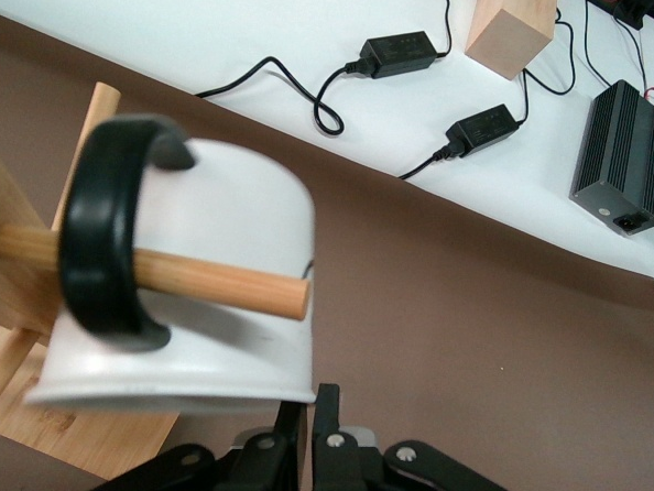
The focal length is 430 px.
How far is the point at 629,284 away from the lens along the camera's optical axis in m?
0.617

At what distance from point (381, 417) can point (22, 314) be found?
14.06 inches

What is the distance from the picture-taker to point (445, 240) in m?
0.533

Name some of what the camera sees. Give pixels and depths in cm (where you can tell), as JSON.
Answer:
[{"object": "cup", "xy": [227, 257]}, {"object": "black box", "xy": [628, 157], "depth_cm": 65.8}]

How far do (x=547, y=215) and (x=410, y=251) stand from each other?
0.271 metres

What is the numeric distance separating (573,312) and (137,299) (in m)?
0.606

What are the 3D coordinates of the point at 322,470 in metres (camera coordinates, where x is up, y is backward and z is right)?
(-0.055, -0.103, -0.001)

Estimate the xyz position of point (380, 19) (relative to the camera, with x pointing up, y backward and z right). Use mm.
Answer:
(351, -658, 83)

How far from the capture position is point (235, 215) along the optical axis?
12.1 cm

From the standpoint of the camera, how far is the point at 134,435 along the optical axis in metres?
0.353

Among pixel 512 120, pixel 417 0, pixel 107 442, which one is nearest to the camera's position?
pixel 107 442

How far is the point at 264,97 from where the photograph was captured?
54.1cm

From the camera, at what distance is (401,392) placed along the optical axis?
0.447 m

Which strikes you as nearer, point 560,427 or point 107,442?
point 107,442

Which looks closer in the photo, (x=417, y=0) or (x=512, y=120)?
(x=512, y=120)

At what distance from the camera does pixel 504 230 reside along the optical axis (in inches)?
22.49

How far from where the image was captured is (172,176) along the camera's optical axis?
4.58 inches

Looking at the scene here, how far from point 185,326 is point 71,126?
414mm
